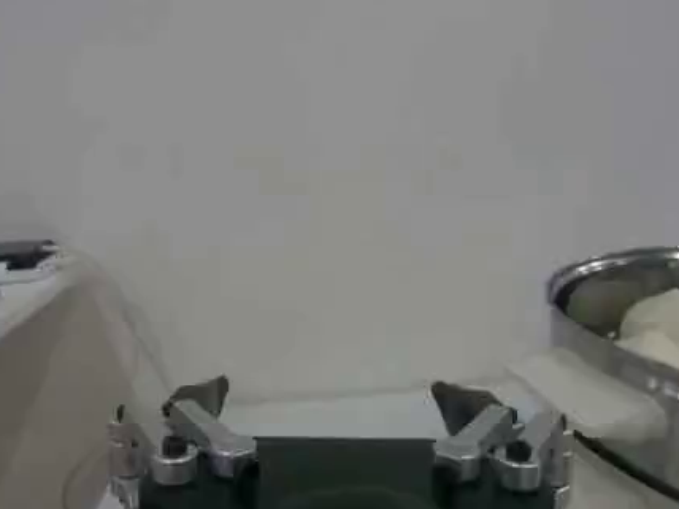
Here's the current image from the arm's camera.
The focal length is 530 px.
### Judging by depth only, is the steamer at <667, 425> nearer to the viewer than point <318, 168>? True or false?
True.

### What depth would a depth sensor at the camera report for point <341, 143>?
About 60.8 cm from the camera.

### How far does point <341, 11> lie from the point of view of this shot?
Somewhere near 58.2 cm.

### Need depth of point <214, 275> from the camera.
That's 63.3 cm.

